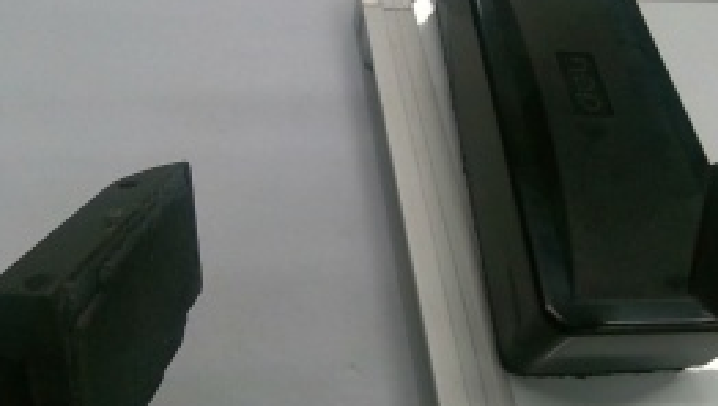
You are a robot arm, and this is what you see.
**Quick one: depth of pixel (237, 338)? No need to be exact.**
14 cm

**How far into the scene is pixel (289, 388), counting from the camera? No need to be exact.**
13 cm

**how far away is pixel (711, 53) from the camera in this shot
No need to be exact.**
20 cm

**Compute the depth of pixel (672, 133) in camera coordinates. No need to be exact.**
14 cm

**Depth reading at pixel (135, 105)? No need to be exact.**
17 cm

